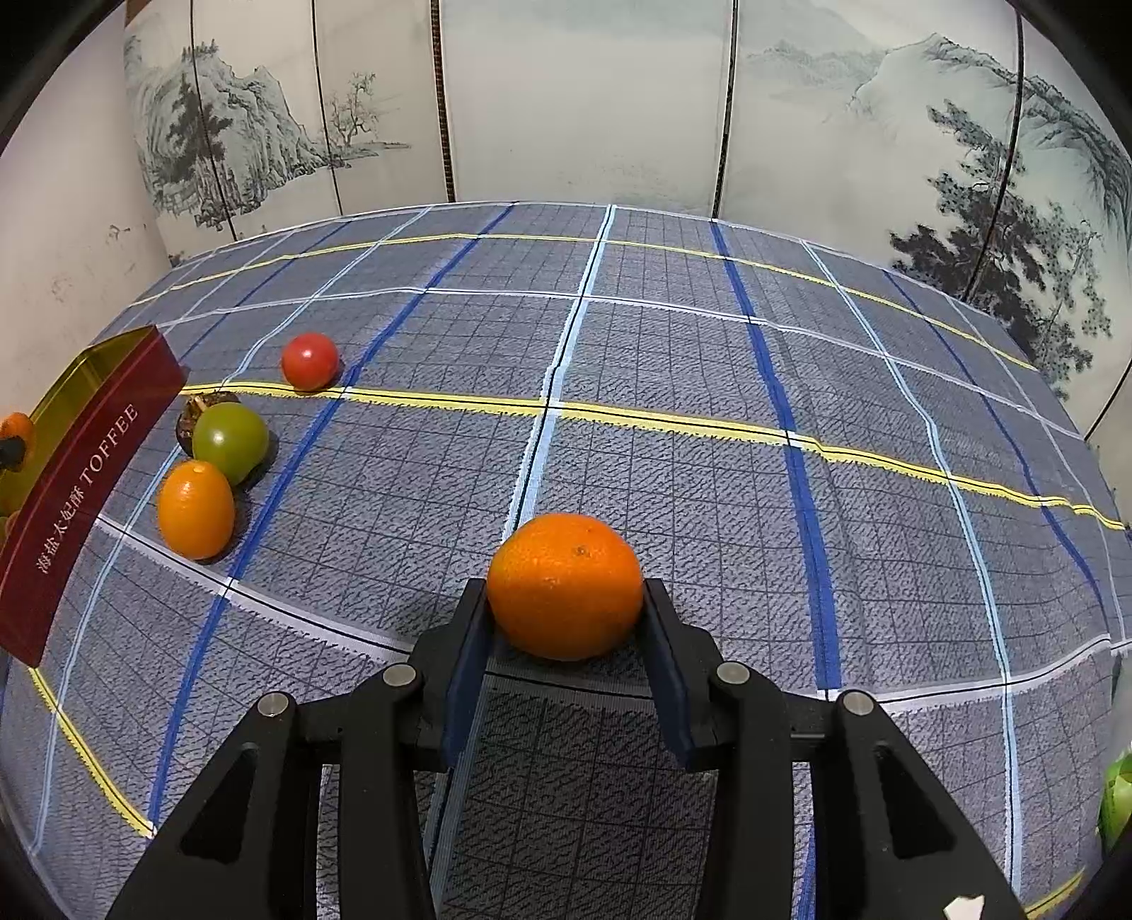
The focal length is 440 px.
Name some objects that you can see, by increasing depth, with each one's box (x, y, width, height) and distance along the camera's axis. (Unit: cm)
green round fruit: [192, 402, 78, 85], 14.1 cm
red cherry tomato: [281, 333, 59, 59], 18.0 cm

